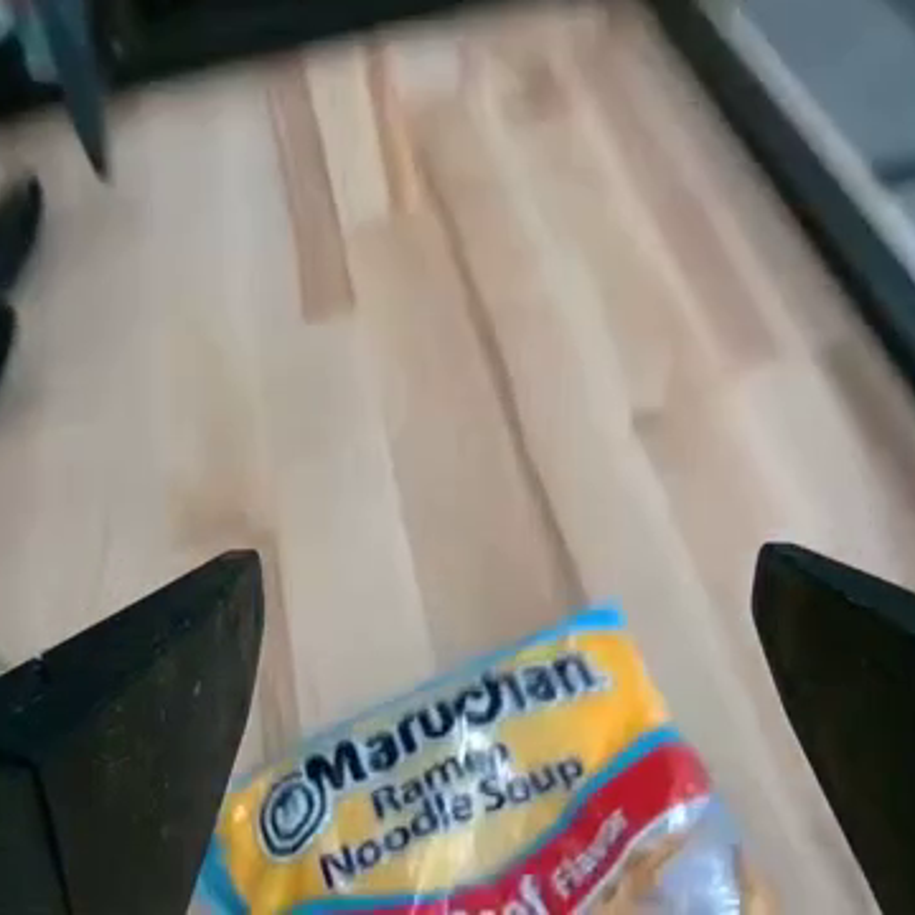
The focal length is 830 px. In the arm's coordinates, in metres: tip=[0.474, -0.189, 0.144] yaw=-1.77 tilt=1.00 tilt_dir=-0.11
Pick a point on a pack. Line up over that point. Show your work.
Pack: pixel (461, 786)
Going straight down, the gripper lands at: (560, 806)
Offset right in the image ≈ -0.023 m
Offset up in the image ≈ 0.004 m
Image right, in the arm's axes = (cos(yaw), sin(yaw)) = (cos(-1.77), sin(-1.77)) = (-0.198, -0.980)
Image up, in the arm's axes = (-sin(yaw), cos(yaw)) = (0.980, -0.198)
Move = offset right * image right + offset up * image up = -0.023 * (-0.198, -0.980) + 0.004 * (0.980, -0.198) = (0.008, 0.022) m
Target = tip + move = (0.474, -0.189) + (0.008, 0.022) = (0.482, -0.167) m
Distance to move = sqrt(0.008^2 + 0.022^2) = 0.023 m
Lined up to begin with (within 0.02 m)? 0.023 >= 0.02, so no
